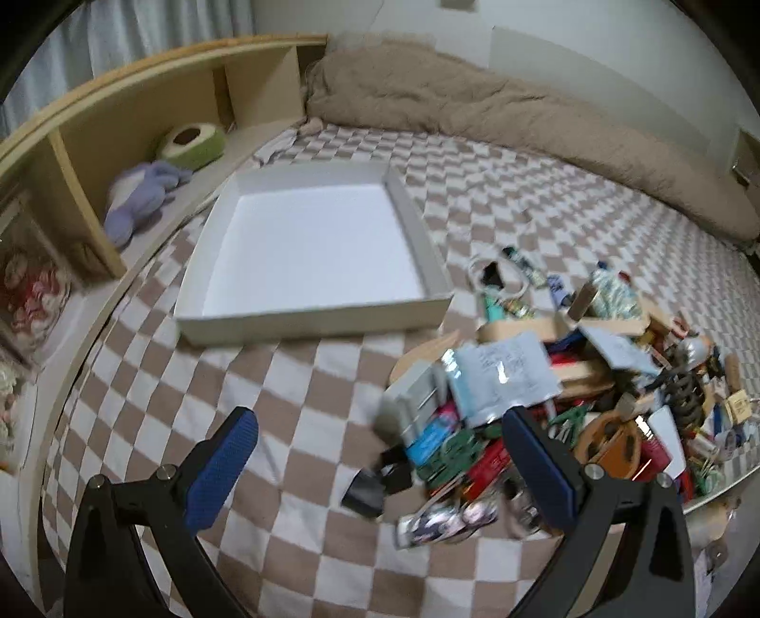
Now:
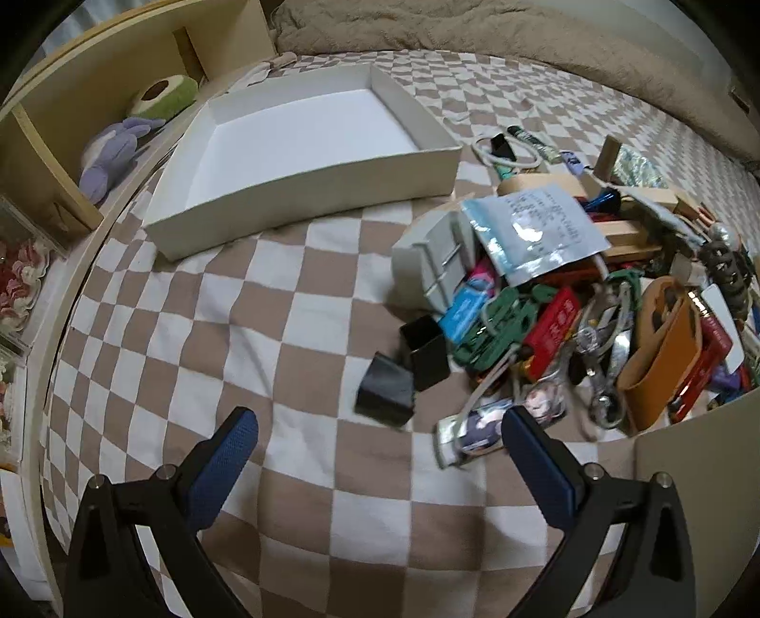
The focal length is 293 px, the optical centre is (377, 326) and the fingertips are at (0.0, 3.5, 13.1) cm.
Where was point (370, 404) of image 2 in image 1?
[352, 501]
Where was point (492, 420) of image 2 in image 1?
[437, 522]
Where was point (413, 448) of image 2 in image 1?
[380, 533]
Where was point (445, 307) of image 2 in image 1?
[415, 438]
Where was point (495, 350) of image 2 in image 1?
[448, 473]
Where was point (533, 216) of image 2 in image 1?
[498, 369]
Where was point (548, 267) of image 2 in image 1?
[501, 414]
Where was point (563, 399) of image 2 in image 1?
[496, 510]
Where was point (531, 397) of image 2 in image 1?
[470, 508]
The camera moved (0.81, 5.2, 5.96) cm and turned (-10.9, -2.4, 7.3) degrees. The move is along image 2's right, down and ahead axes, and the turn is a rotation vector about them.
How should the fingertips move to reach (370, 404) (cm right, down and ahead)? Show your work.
Match in image 1: (352, 501)
Lens distortion: too large to triangulate
Depth ≈ 14.3 cm
Right of the camera = (x - centre x) * depth / focal length = (370 - 377) * 14.3 / 293 = -0.3 cm
Down from the camera = (y - centre y) * depth / focal length = (404 - 326) * 14.3 / 293 = 3.8 cm
From the fingertips = (right, down, depth) - fingertips = (-0.3, 3.8, 14.3) - (0.0, 3.5, 13.1) = (-0.3, 0.3, 1.2) cm
Between the fingers? maybe
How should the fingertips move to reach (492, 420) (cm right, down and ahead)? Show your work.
Match in image 1: (437, 522)
Lens distortion: too large to triangulate
Depth ≈ 14.0 cm
Right of the camera ≈ 6.1 cm
Down from the camera ≈ 5.0 cm
From the fingertips = (right, down, depth) - fingertips = (6.1, 5.0, 14.0) - (0.0, 3.5, 13.1) = (6.1, 1.5, 0.9) cm
Between the fingers? no
